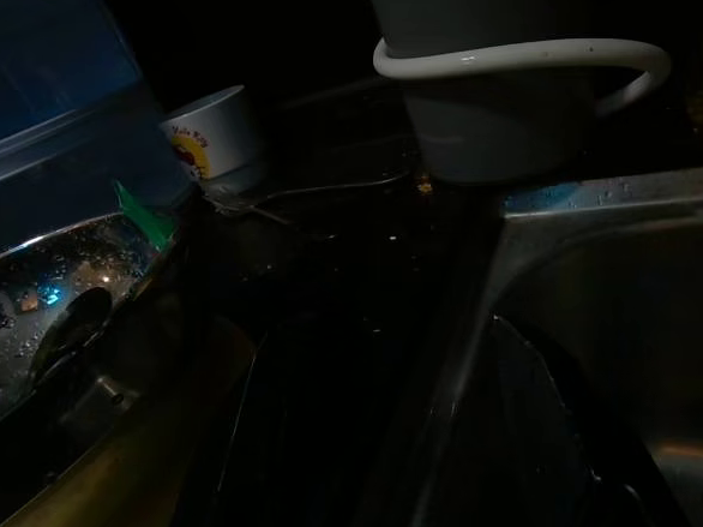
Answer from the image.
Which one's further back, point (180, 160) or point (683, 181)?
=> I'd go with point (180, 160).
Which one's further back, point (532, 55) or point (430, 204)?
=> I'd go with point (430, 204).
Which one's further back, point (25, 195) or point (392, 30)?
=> I'd go with point (25, 195).
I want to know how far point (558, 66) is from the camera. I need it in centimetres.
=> Approximately 24.2 centimetres.
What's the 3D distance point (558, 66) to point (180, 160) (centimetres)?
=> Estimated: 31.6 centimetres.
